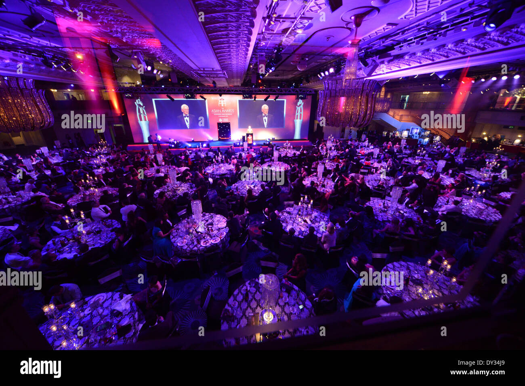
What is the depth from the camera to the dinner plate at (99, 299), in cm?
316.6
